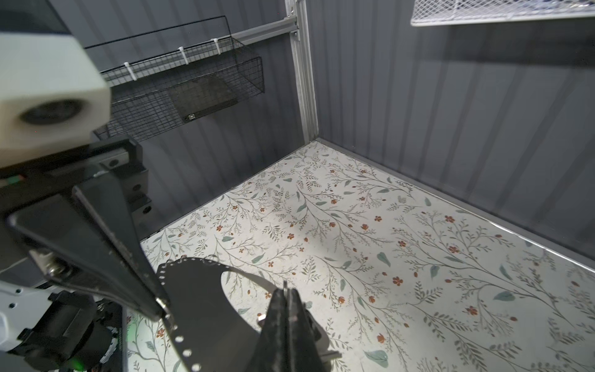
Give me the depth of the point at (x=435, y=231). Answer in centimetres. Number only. 44.5
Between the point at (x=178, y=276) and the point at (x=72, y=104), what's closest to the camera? point at (x=72, y=104)
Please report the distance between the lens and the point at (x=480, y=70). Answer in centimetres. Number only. 37.8
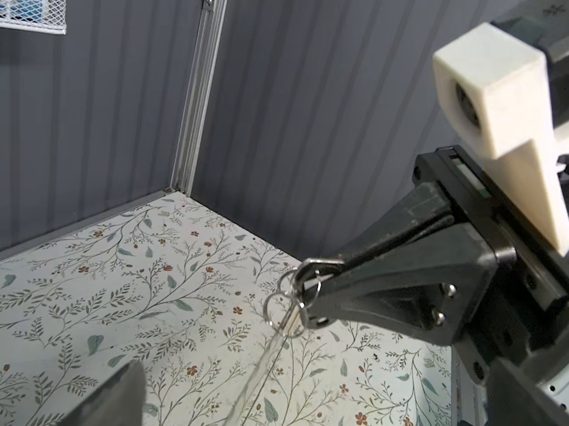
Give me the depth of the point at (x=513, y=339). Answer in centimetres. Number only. 14.0
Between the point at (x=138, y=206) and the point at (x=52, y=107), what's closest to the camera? point at (x=52, y=107)
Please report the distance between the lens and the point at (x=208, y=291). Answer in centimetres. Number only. 63.5
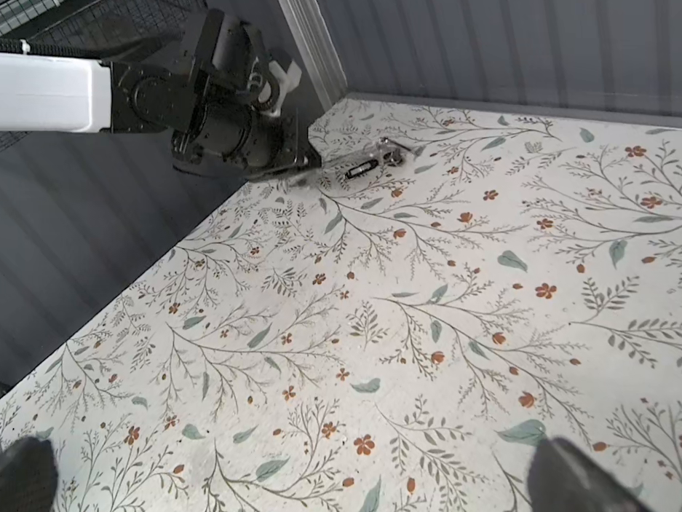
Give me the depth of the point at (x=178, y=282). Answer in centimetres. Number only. 68.1
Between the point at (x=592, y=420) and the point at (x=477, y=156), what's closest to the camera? point at (x=592, y=420)
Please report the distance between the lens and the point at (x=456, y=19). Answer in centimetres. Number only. 67.2
